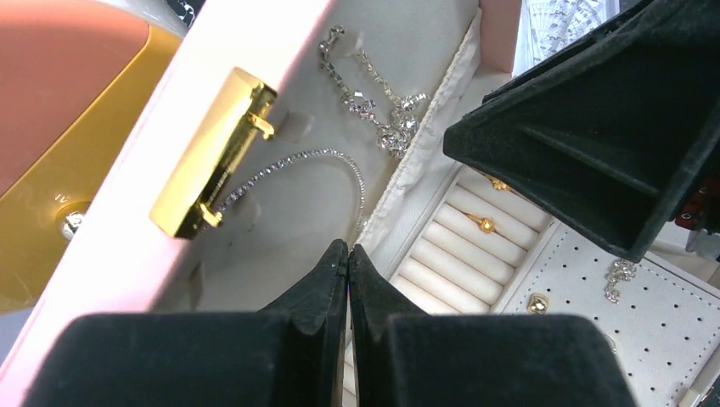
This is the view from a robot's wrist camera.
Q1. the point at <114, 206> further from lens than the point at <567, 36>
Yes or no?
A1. no

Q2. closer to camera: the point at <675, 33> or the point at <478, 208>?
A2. point at <675, 33>

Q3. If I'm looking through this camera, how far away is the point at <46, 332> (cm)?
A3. 7.8

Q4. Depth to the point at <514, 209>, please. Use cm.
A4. 22.3

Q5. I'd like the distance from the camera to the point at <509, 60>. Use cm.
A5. 20.3

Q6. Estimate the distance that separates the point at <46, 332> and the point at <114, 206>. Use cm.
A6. 3.4

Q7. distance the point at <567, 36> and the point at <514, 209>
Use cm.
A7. 16.3

